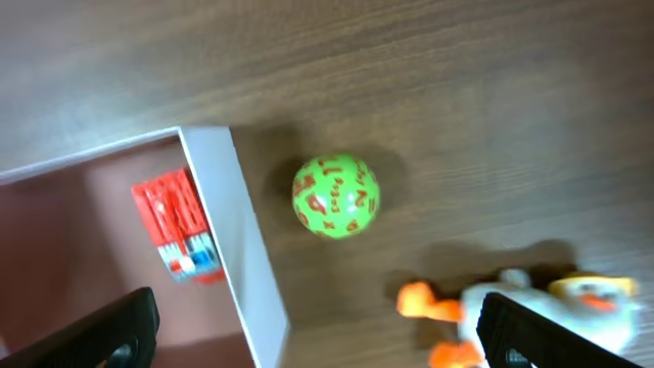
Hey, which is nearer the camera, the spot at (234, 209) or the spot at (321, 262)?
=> The spot at (234, 209) is in front.
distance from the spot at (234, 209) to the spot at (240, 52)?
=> Looks like 13.0 cm.
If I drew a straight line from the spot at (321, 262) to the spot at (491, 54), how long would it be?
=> 22.7 cm
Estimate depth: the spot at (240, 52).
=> It's roughly 27.5 cm from the lens.
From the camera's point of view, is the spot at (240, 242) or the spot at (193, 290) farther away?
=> I'd go with the spot at (193, 290).
